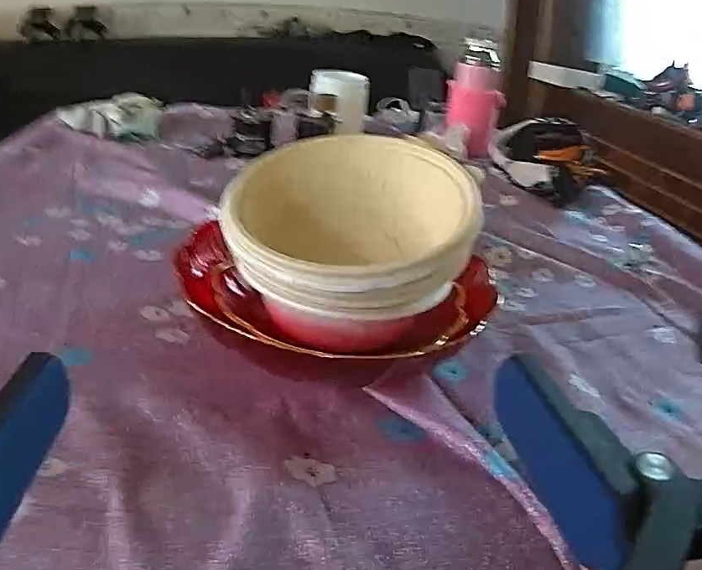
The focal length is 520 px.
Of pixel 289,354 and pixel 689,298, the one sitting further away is pixel 689,298.
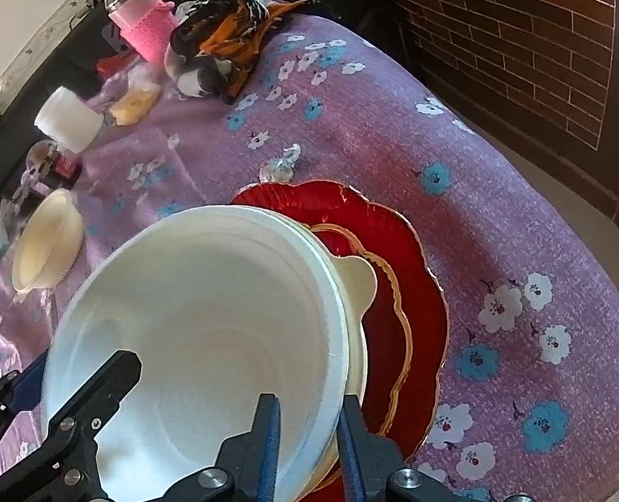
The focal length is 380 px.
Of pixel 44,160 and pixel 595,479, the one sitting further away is pixel 44,160.
